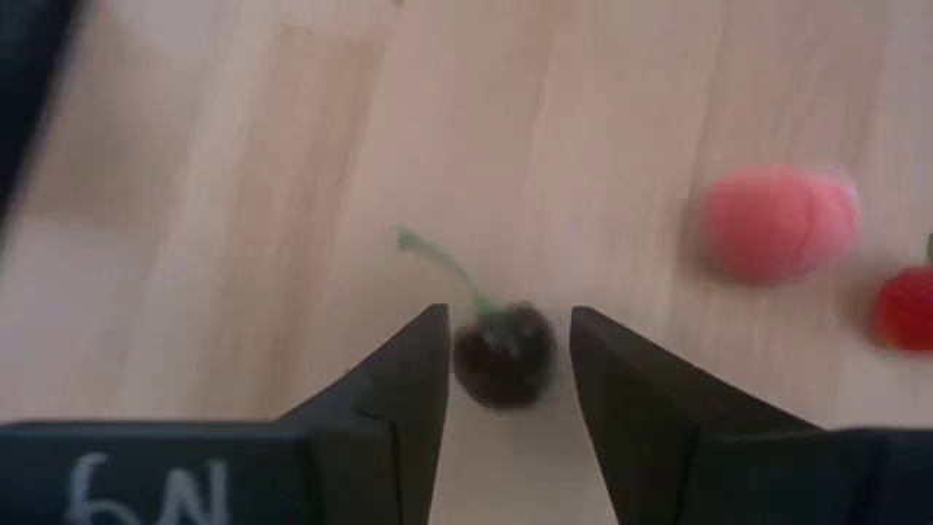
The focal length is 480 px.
Operator: Suppose a coordinate system puts the red strawberry at (901, 315) at a lower x than the dark cherry at (503, 347). Toward which image side, left or right, does x increase? Answer in JSON.
Robot: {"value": "left"}
Operator: In a photo editor, should I drag the red strawberry at (901, 315) right or left to bring it horizontally closer to the dark cherry at (503, 347)? Answer in JSON.
Robot: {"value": "left"}
